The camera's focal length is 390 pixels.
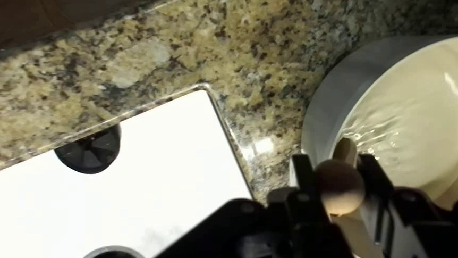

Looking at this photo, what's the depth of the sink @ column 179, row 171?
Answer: Around 602 millimeters.
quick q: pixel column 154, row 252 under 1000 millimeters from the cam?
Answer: Yes
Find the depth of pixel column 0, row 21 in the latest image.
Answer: Estimated at 1142 millimeters.
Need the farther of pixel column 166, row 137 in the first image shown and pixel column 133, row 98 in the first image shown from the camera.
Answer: That would be pixel column 166, row 137 in the first image shown.
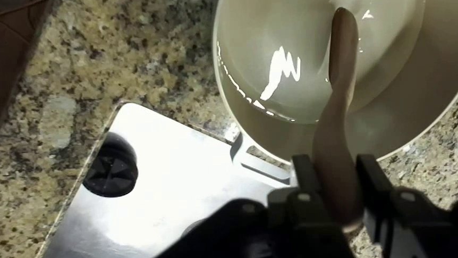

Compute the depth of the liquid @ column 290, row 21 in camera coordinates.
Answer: Estimated at 400 millimeters.
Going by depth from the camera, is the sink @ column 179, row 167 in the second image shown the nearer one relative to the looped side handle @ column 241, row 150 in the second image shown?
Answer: No
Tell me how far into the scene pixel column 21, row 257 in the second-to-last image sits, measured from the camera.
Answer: Estimated at 615 millimeters.
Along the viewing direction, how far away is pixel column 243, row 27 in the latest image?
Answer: Depth: 391 millimeters.
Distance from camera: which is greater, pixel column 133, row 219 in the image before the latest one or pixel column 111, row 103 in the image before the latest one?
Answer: The more distant is pixel column 133, row 219 in the image before the latest one.
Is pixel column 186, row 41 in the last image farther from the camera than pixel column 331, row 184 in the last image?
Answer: Yes
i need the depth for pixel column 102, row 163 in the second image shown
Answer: That's 602 millimeters.
